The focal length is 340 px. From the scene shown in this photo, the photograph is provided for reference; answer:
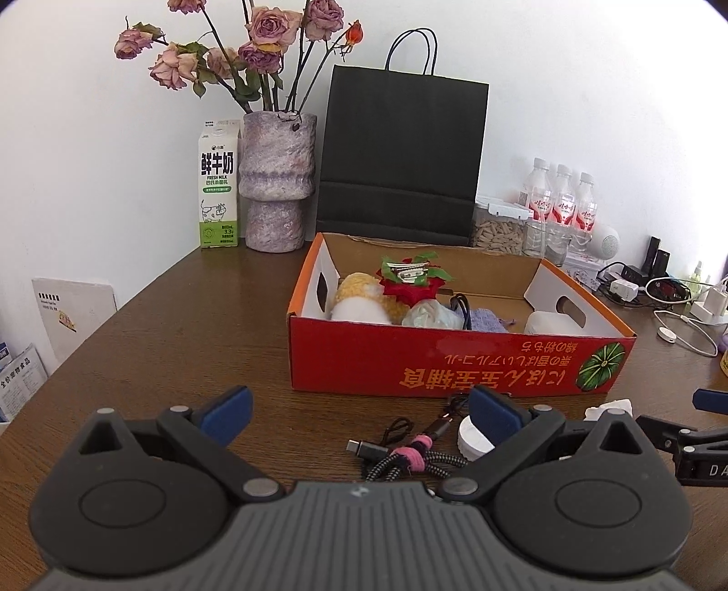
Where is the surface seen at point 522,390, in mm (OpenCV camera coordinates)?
(144, 77, 273)

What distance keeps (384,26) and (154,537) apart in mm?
719

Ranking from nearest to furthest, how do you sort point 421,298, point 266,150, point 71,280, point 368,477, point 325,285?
point 368,477 < point 421,298 < point 325,285 < point 266,150 < point 71,280

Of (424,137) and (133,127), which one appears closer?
(424,137)

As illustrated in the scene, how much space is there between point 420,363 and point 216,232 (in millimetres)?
473

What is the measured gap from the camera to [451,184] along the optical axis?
1.667 feet

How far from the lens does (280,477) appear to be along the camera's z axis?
7.60 inches

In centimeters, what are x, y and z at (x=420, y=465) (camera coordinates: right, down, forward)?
(3.7, 10.0, 19.3)

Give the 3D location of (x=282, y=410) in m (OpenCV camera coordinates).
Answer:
(-0.060, 0.082, 0.248)

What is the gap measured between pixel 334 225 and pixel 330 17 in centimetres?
33.5

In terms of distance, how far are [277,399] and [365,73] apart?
486 millimetres

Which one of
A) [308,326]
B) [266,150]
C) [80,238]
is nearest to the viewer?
[308,326]

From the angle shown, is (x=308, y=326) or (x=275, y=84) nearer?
(x=308, y=326)

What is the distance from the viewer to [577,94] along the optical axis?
0.51 metres

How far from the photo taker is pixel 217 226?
56.3cm

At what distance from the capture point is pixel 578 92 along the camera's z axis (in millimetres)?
504

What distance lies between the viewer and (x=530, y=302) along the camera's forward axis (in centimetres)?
46.1

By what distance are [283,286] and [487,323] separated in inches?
10.56

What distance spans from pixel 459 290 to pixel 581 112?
51.2cm

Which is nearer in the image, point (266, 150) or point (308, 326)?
point (308, 326)

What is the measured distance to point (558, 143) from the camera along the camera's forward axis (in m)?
0.56

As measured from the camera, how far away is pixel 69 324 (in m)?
0.78

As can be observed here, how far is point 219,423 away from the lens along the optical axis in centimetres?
10.3
